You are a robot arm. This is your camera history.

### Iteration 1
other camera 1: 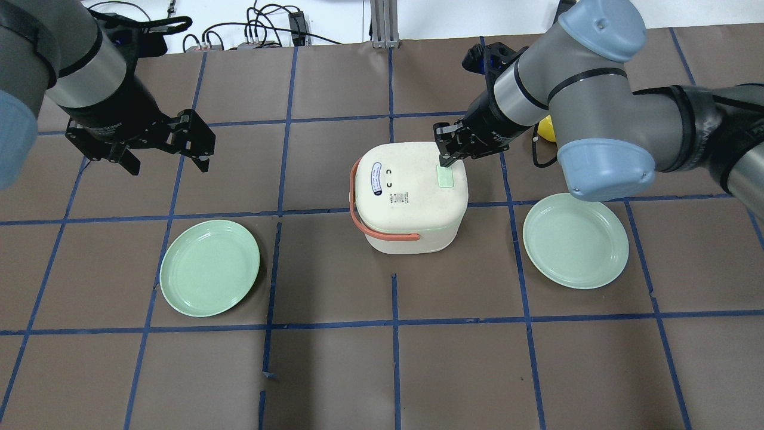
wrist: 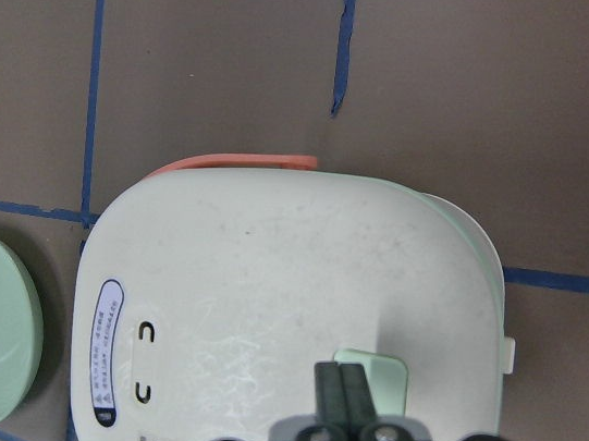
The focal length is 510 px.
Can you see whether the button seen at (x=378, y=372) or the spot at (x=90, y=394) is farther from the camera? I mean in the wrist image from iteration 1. Probably the spot at (x=90, y=394).
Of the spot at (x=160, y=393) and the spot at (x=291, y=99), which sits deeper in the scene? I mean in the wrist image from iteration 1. The spot at (x=291, y=99) is the more distant one.

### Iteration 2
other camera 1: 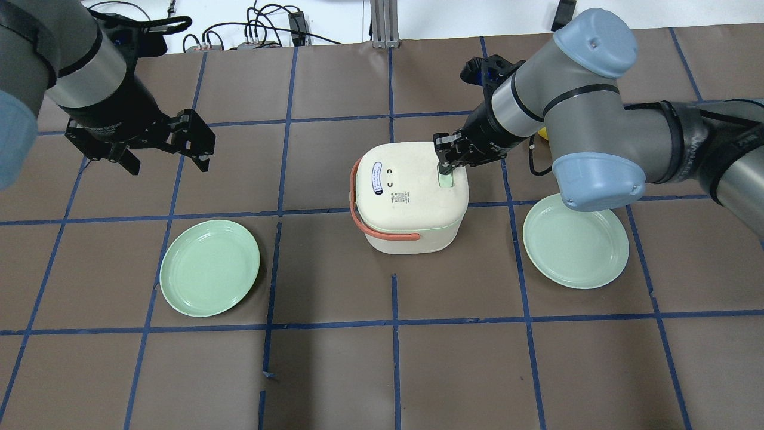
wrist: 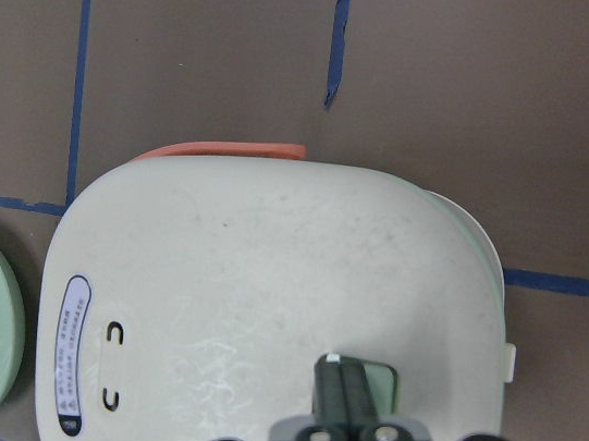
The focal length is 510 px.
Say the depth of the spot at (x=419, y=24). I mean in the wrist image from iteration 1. The depth is 344 mm.
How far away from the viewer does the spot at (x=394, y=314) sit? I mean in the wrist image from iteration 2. About 152 mm from the camera.
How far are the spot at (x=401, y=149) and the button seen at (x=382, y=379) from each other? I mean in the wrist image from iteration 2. My estimate is 210 mm.
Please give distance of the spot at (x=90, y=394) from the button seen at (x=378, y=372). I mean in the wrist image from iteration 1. approx 130 mm
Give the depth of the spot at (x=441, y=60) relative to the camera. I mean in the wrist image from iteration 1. About 338 mm from the camera.
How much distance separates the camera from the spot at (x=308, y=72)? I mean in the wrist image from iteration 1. Looks like 380 mm.
